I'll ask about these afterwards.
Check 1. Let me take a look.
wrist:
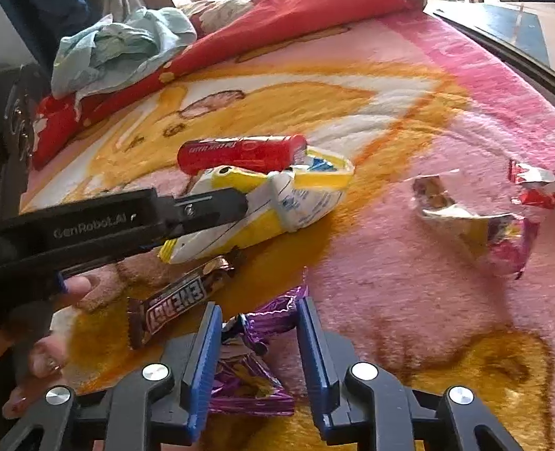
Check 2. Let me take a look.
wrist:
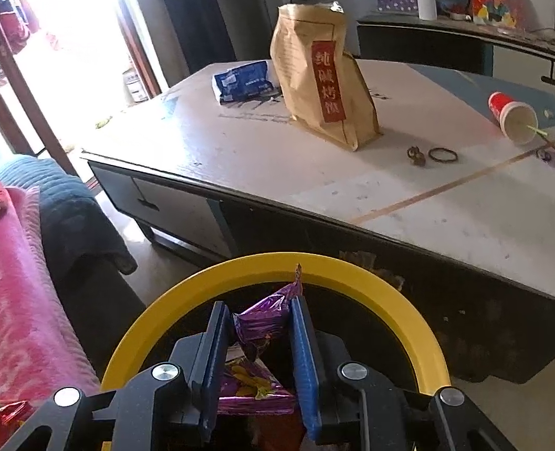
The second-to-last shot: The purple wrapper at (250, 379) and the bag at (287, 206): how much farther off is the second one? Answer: Approximately 1.9 inches.
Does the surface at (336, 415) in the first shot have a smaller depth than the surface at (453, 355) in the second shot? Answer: Yes.
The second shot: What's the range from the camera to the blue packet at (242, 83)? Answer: Approximately 32.2 inches.
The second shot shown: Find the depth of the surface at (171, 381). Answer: Approximately 2.8 inches.
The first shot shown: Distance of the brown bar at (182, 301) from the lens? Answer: Approximately 6.3 inches.
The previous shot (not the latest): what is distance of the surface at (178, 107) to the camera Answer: Approximately 14.2 inches.
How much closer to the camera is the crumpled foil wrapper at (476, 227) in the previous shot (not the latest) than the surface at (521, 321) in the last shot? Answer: 7.7 inches.
